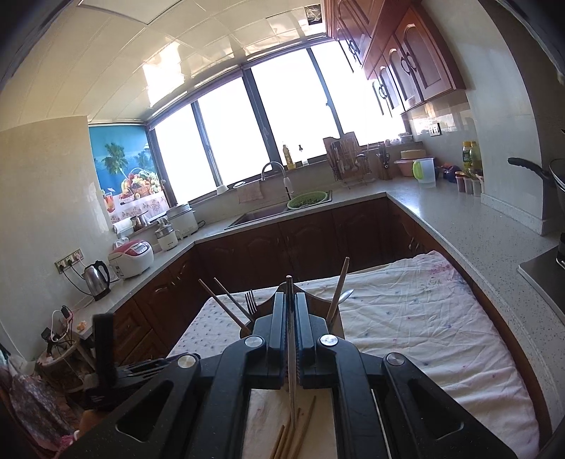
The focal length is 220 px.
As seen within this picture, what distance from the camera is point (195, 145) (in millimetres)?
2038

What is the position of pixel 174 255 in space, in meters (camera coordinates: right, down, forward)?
(-0.782, 0.093, 1.378)

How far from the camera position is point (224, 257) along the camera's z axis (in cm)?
158.6

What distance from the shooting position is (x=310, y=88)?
64.77 inches

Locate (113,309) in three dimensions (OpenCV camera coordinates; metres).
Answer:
(-0.887, 0.345, 0.813)

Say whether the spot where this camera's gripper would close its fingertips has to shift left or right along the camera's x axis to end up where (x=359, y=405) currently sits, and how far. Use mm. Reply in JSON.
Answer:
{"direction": "right", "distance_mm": 19}

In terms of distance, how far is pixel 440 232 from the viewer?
538 mm

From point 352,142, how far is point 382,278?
1.27 metres

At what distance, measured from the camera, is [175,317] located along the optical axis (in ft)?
4.06

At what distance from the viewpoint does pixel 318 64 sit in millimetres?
1524

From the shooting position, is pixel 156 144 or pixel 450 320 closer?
pixel 450 320

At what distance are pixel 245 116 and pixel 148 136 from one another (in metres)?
1.25

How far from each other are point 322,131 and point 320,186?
1.793ft

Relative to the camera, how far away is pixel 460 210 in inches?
24.19

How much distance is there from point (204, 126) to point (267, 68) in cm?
90.0

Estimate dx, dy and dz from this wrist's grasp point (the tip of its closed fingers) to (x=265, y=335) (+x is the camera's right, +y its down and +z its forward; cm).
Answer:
(-1.0, 0.2, -4.5)

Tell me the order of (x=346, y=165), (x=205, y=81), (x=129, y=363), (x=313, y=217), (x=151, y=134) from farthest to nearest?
1. (x=151, y=134)
2. (x=205, y=81)
3. (x=346, y=165)
4. (x=313, y=217)
5. (x=129, y=363)

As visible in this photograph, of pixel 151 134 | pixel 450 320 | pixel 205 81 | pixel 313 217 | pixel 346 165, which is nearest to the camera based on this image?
pixel 450 320

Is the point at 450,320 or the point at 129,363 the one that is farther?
the point at 129,363

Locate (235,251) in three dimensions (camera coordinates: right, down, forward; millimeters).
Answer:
(-376, 65, 1547)

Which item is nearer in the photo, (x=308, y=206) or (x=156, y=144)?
(x=308, y=206)

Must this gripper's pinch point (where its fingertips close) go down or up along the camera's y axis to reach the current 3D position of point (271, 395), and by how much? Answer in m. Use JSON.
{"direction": "down", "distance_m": 0.239}

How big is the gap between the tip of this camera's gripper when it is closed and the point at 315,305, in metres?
0.20

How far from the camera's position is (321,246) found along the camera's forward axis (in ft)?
4.62

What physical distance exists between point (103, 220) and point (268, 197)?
1455 mm

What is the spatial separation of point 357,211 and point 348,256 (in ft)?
1.01

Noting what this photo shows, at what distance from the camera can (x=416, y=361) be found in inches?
11.08
